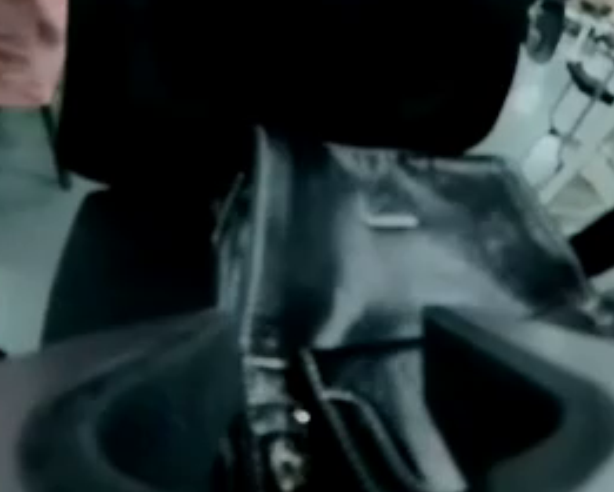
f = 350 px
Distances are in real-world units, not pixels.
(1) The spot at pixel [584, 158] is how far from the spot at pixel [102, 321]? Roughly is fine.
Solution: Straight line: 99 cm.
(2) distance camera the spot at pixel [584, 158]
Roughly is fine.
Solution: That's 72 cm.
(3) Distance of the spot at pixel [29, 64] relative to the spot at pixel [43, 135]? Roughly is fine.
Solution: approx 41 cm
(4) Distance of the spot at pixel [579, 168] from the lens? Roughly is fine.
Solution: The spot at pixel [579, 168] sits about 74 cm away.
